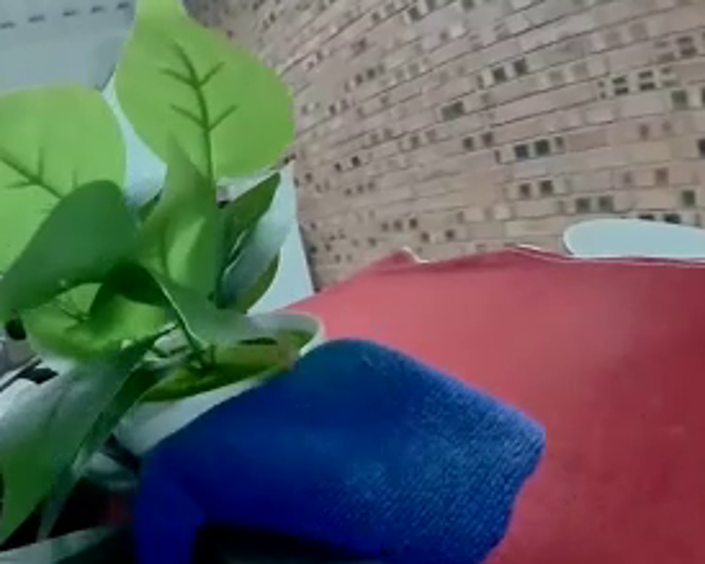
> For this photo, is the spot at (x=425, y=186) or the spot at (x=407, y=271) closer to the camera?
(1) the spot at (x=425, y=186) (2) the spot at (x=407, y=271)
2
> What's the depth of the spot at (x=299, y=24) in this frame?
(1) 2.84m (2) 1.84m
2
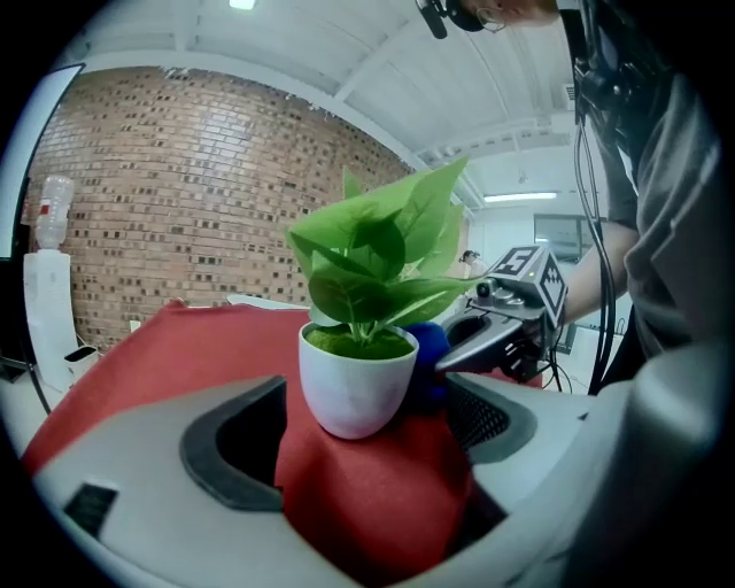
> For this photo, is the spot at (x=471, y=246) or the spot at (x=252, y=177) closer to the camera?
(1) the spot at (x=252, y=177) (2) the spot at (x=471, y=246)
1
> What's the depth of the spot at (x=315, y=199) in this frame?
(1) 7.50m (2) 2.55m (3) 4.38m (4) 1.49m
4
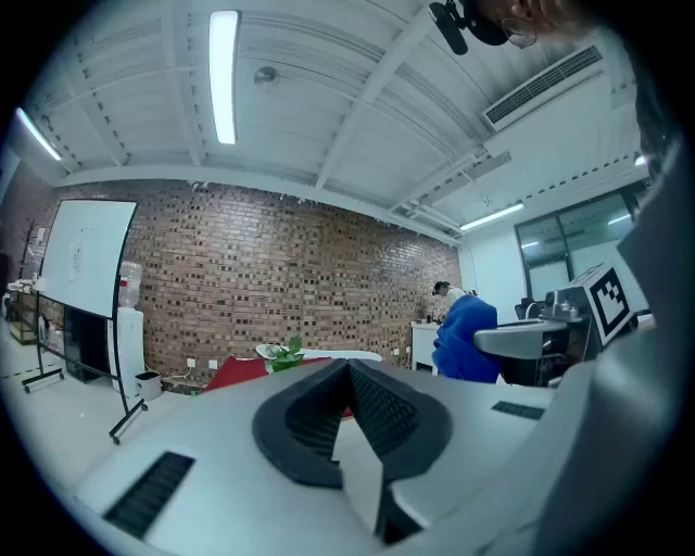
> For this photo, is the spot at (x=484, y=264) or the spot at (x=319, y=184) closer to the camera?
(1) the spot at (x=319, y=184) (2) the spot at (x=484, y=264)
1
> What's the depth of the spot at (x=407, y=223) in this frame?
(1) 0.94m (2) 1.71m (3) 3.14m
3
